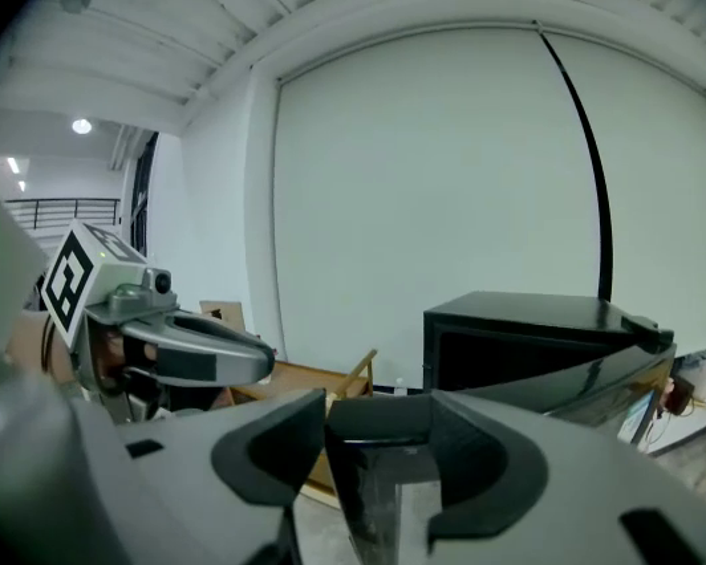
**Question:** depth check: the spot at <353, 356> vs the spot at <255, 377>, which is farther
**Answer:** the spot at <353, 356>

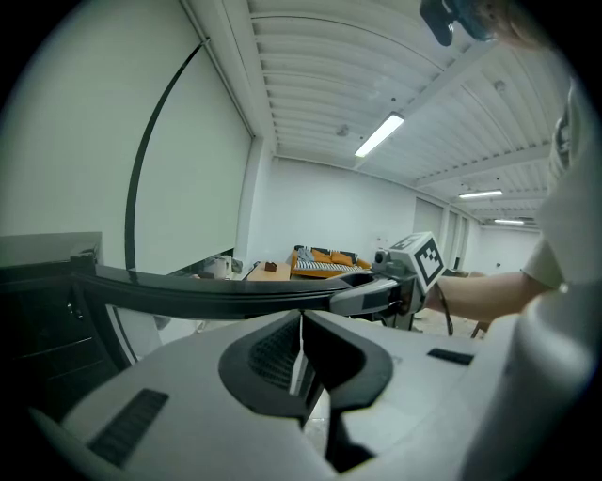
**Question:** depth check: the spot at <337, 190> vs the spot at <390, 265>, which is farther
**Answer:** the spot at <337, 190>

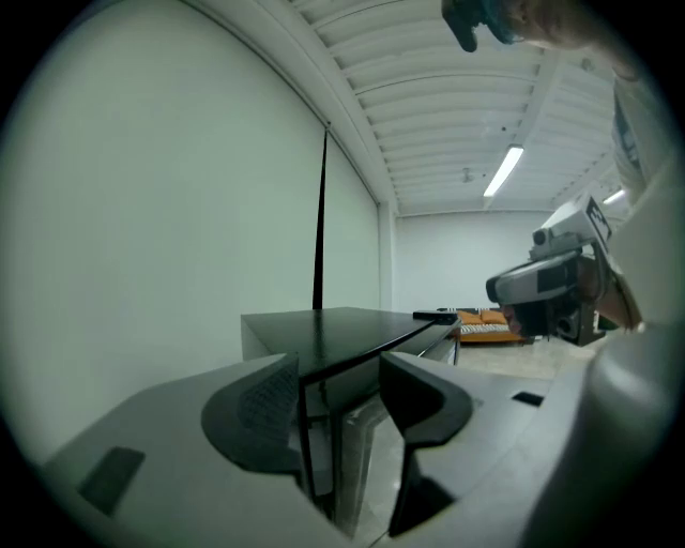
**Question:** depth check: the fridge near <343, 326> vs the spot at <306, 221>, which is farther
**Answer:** the spot at <306, 221>

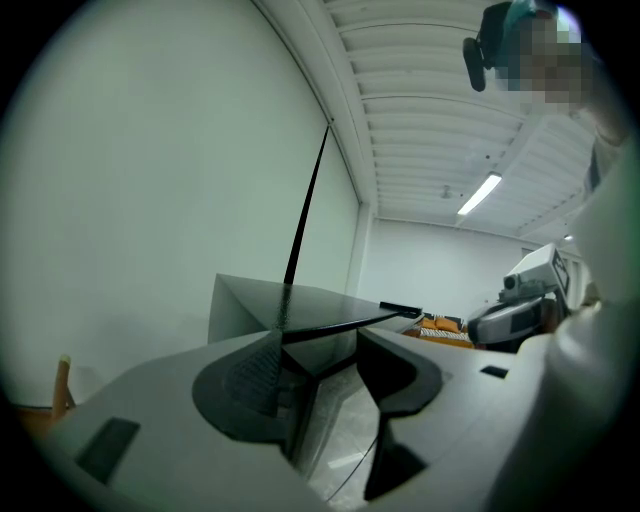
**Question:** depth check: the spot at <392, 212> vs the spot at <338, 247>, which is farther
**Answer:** the spot at <392, 212>

